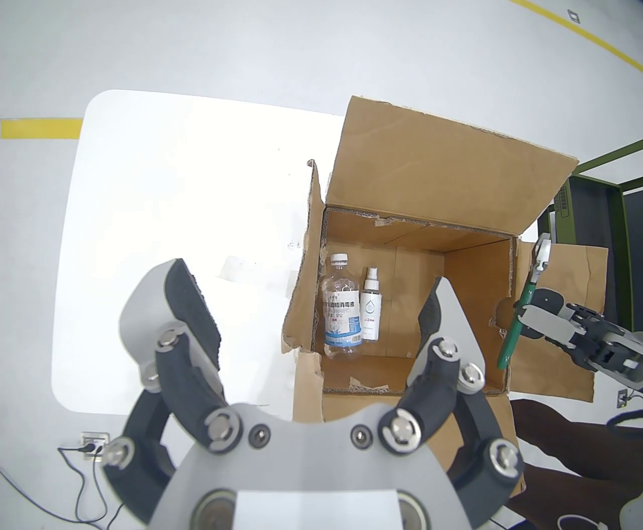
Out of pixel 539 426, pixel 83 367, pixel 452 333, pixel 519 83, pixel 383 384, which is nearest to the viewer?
pixel 452 333

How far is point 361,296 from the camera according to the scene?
449mm

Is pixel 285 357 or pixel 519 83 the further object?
pixel 519 83

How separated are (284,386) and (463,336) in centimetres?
41.6

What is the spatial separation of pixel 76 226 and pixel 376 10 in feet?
5.892

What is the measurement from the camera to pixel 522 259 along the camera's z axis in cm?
34.8

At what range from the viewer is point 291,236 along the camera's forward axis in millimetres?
461

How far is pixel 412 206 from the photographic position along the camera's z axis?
1.028ft

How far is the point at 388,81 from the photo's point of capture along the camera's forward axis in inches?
48.06

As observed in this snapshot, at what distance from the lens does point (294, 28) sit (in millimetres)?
1158

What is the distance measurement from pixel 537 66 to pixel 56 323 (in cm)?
268.0

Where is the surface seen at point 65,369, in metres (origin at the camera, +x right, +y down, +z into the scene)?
(-0.430, 0.176, 0.382)

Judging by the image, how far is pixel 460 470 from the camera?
0.218 feet

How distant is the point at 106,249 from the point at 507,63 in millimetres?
2266

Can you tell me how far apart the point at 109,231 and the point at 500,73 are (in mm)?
2137

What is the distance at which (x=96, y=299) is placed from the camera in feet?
1.306

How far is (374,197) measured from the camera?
302mm

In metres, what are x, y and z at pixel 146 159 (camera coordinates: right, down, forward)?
(-0.308, -0.200, 0.426)

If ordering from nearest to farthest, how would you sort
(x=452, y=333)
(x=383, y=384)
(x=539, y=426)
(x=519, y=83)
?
(x=452, y=333) < (x=383, y=384) < (x=539, y=426) < (x=519, y=83)

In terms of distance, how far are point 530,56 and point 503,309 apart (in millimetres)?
2204

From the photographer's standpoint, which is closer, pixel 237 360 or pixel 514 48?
pixel 237 360

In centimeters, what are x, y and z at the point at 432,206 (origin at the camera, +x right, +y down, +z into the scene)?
(15.6, -8.1, 31.2)

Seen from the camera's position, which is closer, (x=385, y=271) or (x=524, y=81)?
(x=385, y=271)
